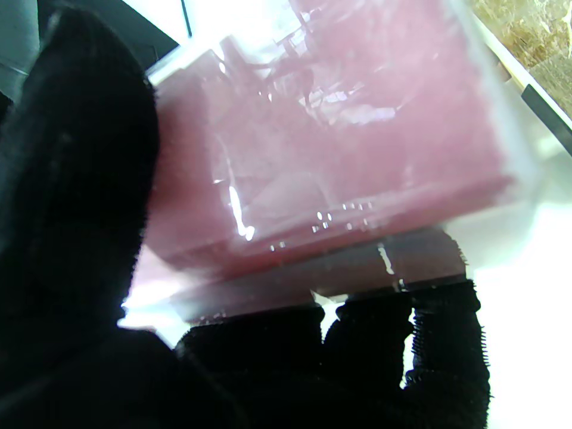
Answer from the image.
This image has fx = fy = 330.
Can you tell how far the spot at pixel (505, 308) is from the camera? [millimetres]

Looks like 489 millimetres.

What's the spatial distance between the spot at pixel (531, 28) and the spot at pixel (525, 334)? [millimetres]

About 385 millimetres, straight-line.

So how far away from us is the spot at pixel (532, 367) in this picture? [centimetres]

Around 45.5 centimetres.

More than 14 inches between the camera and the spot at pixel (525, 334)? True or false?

True.

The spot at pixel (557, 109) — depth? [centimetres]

Roughly 44.4 centimetres.

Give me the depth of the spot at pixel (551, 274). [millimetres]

The spot at pixel (551, 274) sits about 473 millimetres away.

